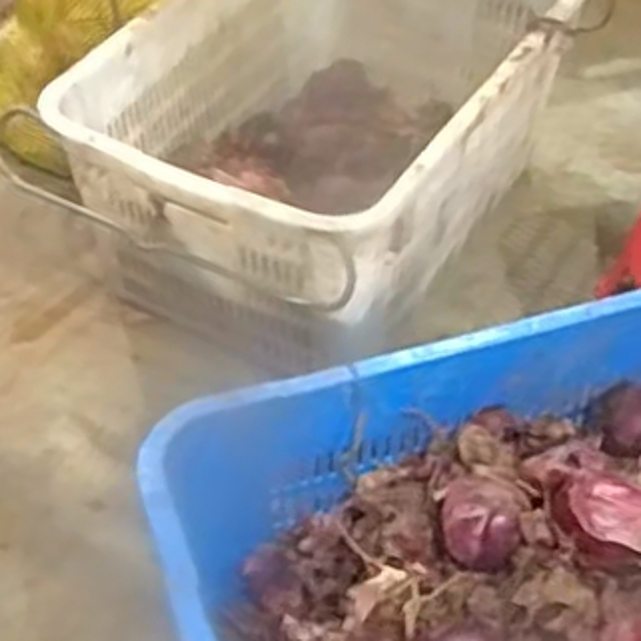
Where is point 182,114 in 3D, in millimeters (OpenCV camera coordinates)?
(-181, -268, 1456)

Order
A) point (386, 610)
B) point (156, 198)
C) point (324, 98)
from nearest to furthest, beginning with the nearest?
point (386, 610), point (156, 198), point (324, 98)

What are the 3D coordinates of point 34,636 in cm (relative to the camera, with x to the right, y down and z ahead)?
(-28.6, 31.6, 108.2)

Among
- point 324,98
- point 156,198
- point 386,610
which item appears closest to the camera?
point 386,610

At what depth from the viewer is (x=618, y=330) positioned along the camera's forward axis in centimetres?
100.4

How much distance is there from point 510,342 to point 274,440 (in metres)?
0.219

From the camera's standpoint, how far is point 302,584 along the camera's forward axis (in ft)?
3.196

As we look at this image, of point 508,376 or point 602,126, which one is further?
point 602,126

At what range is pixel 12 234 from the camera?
1515mm

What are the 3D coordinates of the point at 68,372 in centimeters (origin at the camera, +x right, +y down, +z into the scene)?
(-30.8, 6.4, 134.2)

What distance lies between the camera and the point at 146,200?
117.4cm

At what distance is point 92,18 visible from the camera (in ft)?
4.710

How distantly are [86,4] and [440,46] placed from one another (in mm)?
494

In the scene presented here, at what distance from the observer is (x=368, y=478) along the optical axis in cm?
100.5

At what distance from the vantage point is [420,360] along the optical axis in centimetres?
94.7

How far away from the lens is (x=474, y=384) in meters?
0.973

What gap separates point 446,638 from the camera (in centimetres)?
88.3

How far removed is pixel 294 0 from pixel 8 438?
29.41 inches

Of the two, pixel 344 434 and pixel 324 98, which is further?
pixel 324 98

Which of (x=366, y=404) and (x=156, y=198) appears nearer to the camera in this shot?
(x=366, y=404)

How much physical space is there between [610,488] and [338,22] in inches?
36.80

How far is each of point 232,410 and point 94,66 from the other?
0.552 meters

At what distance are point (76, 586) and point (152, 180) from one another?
0.424 m
